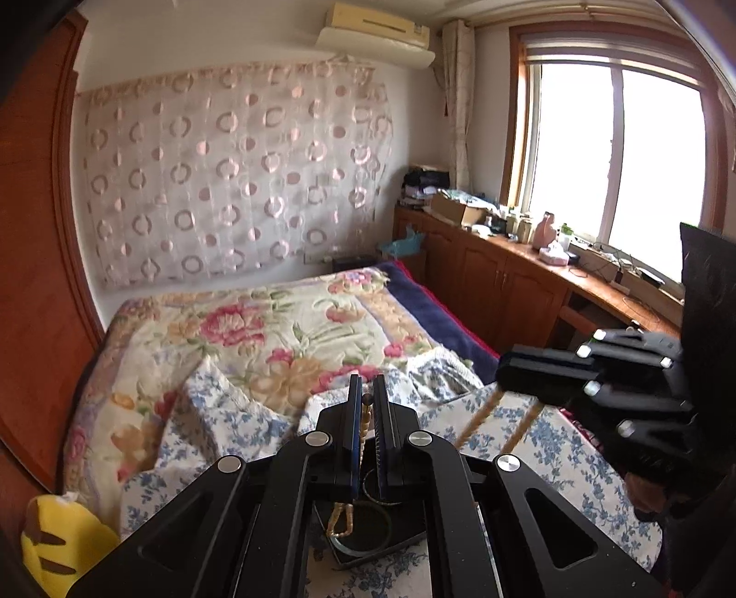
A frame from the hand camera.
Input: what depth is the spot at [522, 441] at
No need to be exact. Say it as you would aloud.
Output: thirty-five centimetres
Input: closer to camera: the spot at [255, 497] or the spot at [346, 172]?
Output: the spot at [255, 497]
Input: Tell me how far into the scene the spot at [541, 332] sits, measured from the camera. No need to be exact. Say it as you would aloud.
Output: one hundred twenty-four centimetres
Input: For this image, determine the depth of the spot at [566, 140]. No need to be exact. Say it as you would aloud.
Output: one hundred twenty-three centimetres
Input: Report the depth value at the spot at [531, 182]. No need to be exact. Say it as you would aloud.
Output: one hundred fifty-nine centimetres
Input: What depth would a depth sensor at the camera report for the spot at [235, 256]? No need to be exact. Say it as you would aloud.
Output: one hundred eighty-two centimetres
